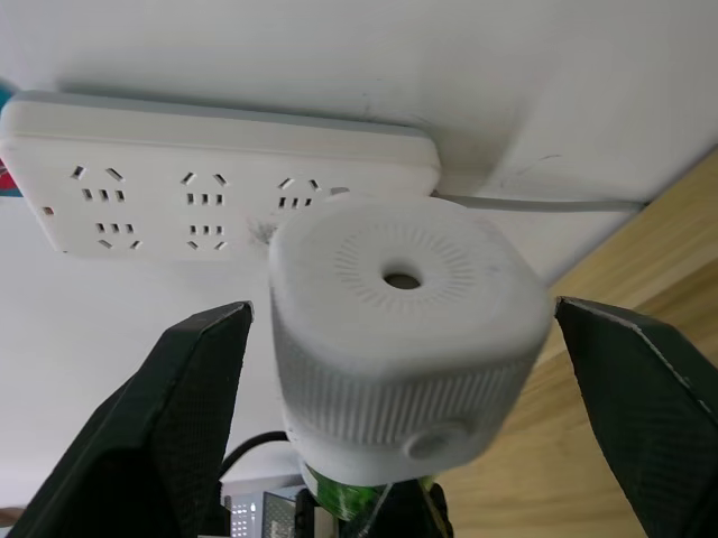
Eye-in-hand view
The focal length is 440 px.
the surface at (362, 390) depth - 7.4 cm.
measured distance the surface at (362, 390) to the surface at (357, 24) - 14.5 cm.
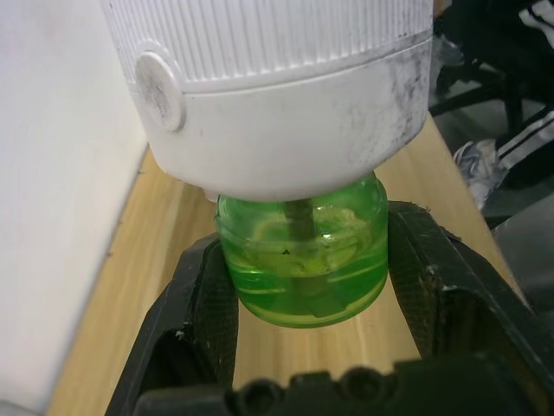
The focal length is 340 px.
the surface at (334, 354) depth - 20.6 cm.
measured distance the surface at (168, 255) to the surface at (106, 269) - 4.8 cm.
